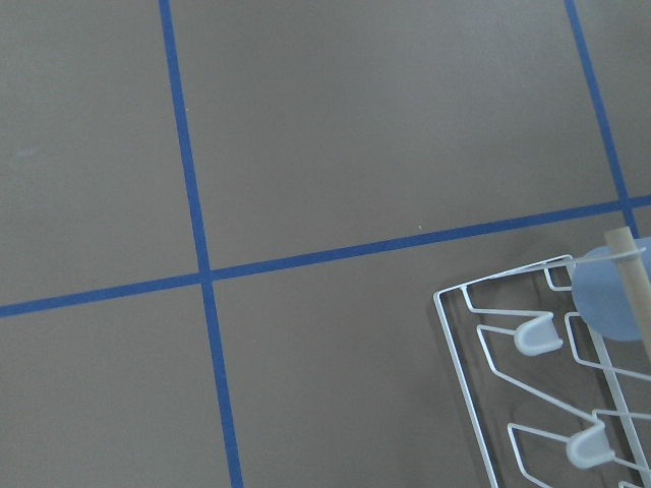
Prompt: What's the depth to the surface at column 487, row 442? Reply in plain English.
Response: By my estimate, the surface at column 487, row 442 is 0.412 m from the camera.

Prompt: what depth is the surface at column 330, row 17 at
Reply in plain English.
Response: The surface at column 330, row 17 has a depth from the camera of 0.466 m.

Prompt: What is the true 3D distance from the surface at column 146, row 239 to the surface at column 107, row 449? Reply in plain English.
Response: The distance from the surface at column 146, row 239 to the surface at column 107, row 449 is 0.183 m.

